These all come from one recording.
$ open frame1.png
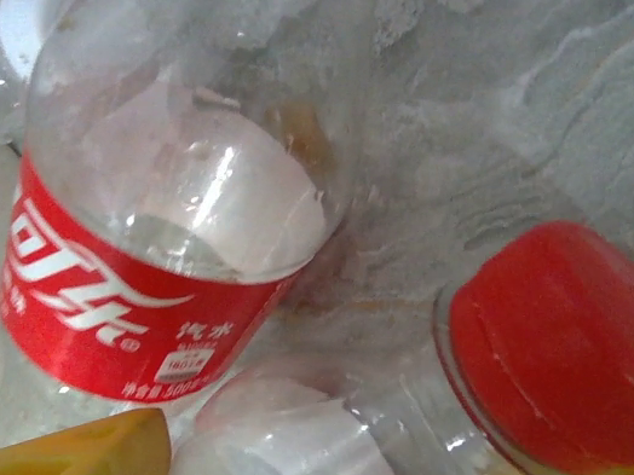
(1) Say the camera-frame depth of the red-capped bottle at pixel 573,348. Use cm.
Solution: 5.2
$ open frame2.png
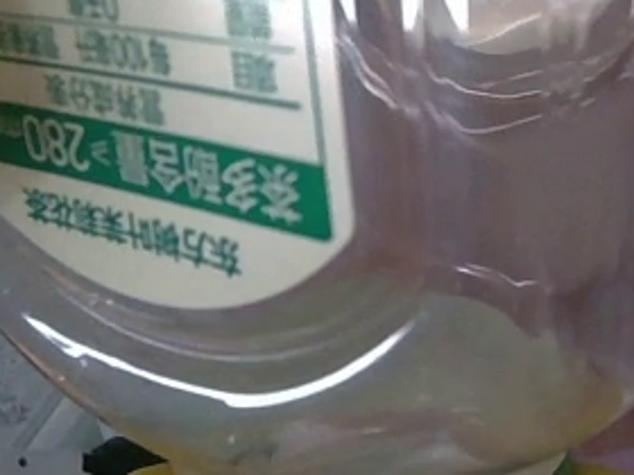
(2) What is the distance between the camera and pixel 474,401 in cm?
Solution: 7.2
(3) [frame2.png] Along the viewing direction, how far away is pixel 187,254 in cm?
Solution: 7.0
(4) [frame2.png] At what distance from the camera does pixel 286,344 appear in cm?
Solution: 7.1
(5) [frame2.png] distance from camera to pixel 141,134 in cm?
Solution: 6.7
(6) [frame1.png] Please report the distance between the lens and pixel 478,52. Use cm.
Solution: 9.1
